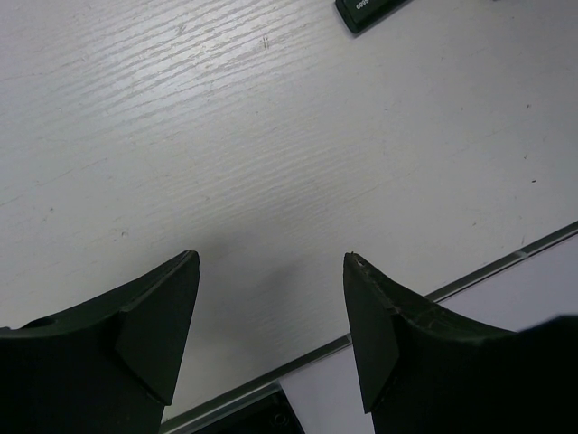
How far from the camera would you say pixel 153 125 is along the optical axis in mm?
206

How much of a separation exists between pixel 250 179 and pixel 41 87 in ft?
0.412

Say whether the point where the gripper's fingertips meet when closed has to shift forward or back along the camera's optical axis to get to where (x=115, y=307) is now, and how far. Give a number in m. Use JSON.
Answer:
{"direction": "back", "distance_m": 0.063}

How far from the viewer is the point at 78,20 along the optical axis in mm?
188

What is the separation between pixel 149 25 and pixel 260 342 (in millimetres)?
209

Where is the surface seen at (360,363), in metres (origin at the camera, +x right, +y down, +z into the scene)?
(0.026, 0.047, 0.116)

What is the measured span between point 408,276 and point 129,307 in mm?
216

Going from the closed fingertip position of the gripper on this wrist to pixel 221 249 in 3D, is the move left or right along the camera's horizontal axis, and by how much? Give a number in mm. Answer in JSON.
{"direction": "left", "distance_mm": 34}

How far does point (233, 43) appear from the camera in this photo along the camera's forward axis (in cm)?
20.4

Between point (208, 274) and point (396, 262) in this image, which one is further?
point (396, 262)

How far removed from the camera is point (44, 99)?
193 mm

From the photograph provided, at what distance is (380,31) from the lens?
8.54 inches

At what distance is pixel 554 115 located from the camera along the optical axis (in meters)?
0.251

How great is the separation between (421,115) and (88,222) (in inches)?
8.70

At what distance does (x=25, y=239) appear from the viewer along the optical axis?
208mm

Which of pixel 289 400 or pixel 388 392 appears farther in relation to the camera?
pixel 289 400

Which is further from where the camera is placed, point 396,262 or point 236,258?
point 396,262

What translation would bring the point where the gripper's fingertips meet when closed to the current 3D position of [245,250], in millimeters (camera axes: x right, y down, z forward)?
(-19, 3, 83)

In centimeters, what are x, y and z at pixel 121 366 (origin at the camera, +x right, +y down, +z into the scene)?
(-3.7, 3.4, 8.1)

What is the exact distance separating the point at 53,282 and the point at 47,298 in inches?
0.46

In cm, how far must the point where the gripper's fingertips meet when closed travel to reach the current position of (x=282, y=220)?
8.5

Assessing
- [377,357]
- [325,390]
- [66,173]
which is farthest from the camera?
[325,390]

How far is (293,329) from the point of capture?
25.1cm

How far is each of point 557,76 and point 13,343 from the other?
323mm

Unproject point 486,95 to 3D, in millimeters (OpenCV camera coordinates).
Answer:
(139, -85, 238)

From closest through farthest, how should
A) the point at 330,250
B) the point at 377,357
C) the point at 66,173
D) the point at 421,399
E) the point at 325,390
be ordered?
the point at 421,399 → the point at 377,357 → the point at 66,173 → the point at 330,250 → the point at 325,390

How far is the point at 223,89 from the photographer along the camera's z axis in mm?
209
